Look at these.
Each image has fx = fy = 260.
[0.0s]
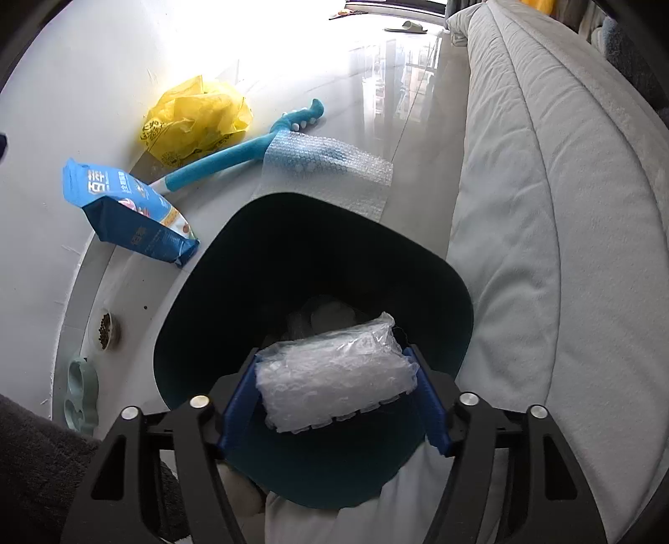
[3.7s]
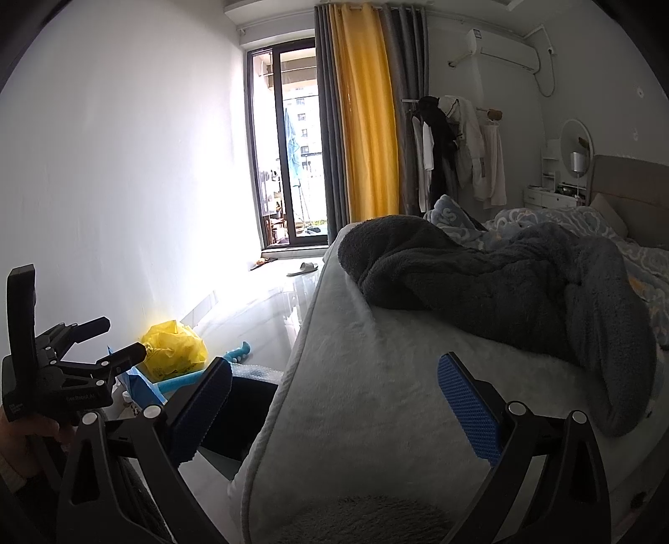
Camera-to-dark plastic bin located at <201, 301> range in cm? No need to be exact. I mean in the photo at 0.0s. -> 22 centimeters.
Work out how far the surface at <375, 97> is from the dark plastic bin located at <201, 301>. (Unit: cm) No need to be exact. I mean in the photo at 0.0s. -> 77 centimeters.
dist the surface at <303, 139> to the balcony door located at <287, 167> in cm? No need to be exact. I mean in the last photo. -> 32 centimeters.
